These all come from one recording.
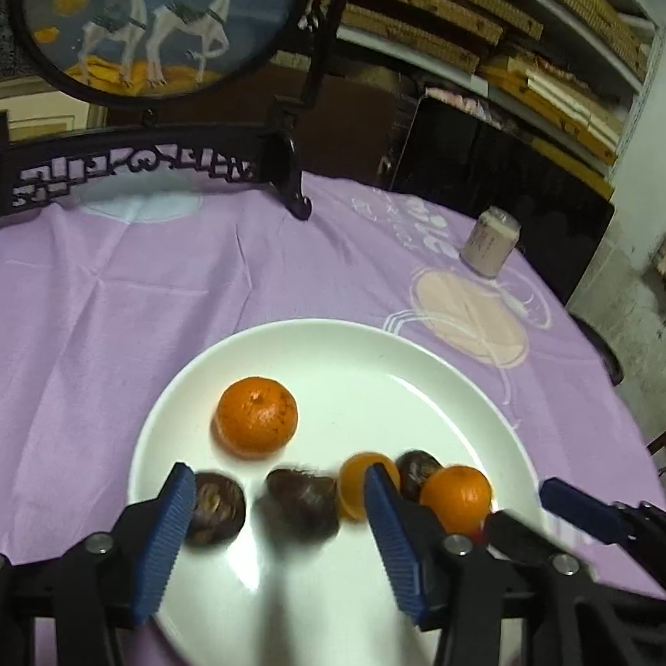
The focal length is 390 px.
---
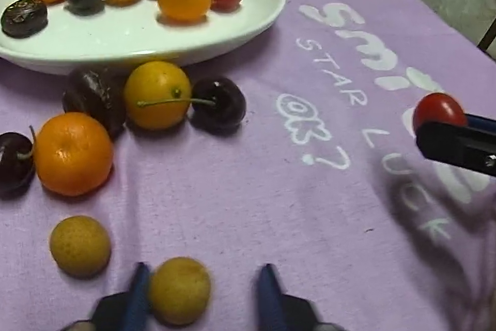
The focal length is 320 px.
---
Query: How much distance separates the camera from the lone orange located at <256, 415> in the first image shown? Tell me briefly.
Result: Estimated at 19.9 centimetres.
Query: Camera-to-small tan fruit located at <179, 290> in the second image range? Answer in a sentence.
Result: It's 10.5 centimetres away.
